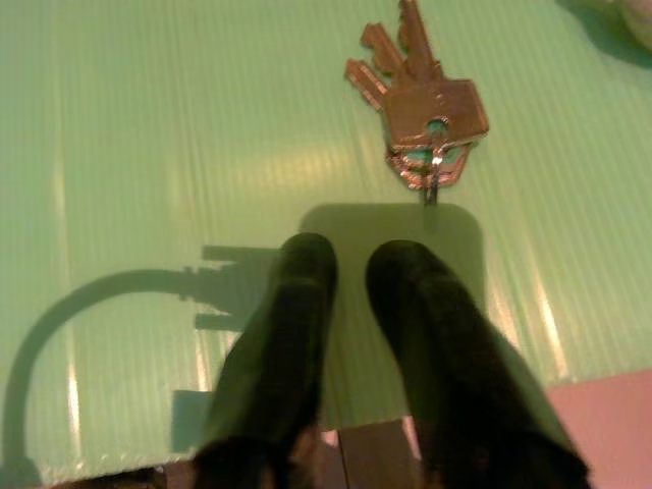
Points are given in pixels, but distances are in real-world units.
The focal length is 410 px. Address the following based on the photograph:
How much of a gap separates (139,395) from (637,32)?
0.171m

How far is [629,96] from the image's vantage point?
120 mm

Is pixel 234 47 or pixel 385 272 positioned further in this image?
pixel 234 47

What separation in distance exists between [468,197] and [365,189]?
30mm

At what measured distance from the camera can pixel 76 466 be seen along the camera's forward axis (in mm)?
108

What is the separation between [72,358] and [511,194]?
13.3 centimetres

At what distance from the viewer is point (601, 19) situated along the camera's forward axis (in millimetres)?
126

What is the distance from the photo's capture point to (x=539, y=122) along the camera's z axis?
0.395 feet

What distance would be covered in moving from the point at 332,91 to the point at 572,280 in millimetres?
88

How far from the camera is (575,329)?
10.7cm

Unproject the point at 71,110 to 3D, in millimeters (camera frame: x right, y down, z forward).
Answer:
(-84, -44, 136)

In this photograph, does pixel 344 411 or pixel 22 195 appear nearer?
pixel 344 411

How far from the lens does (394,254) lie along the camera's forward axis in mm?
108

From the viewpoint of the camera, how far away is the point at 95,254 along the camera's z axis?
0.122 metres

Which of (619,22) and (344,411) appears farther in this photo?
(619,22)

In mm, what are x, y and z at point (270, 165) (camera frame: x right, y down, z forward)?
(-16, -23, 123)

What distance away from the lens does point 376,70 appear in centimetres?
12.7

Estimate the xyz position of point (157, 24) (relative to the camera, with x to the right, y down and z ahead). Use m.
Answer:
(-0.057, -0.075, 0.140)

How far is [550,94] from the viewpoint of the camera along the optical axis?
0.401 ft

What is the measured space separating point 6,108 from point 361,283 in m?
0.133

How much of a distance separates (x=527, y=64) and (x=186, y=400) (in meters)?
0.140
